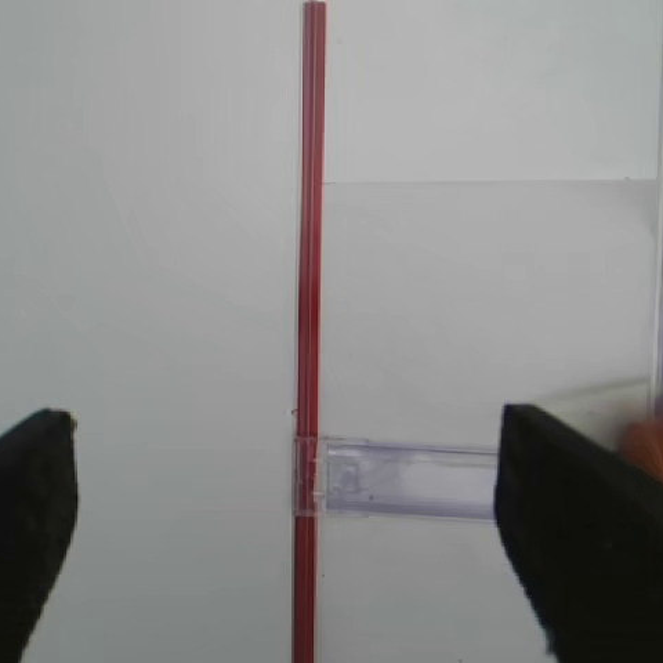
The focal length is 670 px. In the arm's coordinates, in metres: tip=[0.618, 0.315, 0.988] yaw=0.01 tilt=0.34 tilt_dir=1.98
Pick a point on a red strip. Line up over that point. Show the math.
Red strip: at (312, 341)
Where the gripper would land: (338, 330)
Offset right in the image ≈ -0.013 m
Offset up in the image ≈ -0.006 m
Image right, in the arm's axes = (cos(yaw), sin(yaw)) = (cos(0.01), sin(0.01)) = (1.000, 0.010)
Image up, in the arm's axes = (-sin(yaw), cos(yaw)) = (-0.010, 1.000)
Move = offset right · image right + offset up · image up = -0.013 · (1.000, 0.010) + (-0.006) · (-0.010, 1.000) = (-0.013, -0.006) m
Goal = tip + move = (0.618, 0.315) + (-0.013, -0.006) = (0.605, 0.309) m
Distance to move = √((-0.013)² + (-0.006)²) = 0.014 m
Lined up before moving (within 0.02 m)? 0.014 < 0.02, so yes
